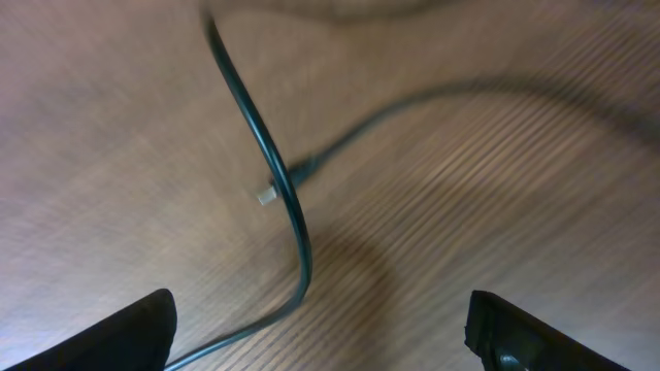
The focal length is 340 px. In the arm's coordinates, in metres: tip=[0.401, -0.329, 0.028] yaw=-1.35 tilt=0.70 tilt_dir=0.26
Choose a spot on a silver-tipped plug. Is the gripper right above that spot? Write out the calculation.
Silver-tipped plug: at (266, 196)
Spot straight below the gripper: (329, 298)
Error right in the picture ≈ -0.027 m
Error up in the picture ≈ 0.041 m
Picture right, in the arm's axes = (cos(yaw), sin(yaw)) = (cos(-1.35), sin(-1.35)) = (0.219, -0.976)
Picture up, in the arm's axes = (-sin(yaw), cos(yaw)) = (0.976, 0.219)
Move = error right × picture right + error up × picture up = -0.027 × (0.219, -0.976) + 0.041 × (0.976, 0.219) = (0.034, 0.035) m
Goal = tip + move = (0.401, -0.329) + (0.034, 0.035) = (0.435, -0.294) m
Distance to move = √(0.034² + 0.035²) = 0.049 m
Lined up (within 0.02 m)? 0.049 ≥ 0.02, so no
